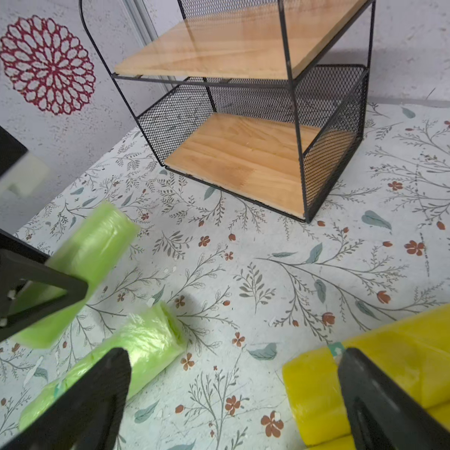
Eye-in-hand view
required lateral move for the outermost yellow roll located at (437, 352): right
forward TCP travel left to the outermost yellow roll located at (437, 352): 48 millimetres
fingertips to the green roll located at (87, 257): 178 millimetres
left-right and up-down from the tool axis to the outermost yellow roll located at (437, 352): 131 millimetres right, 55 millimetres down
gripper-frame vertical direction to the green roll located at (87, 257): down
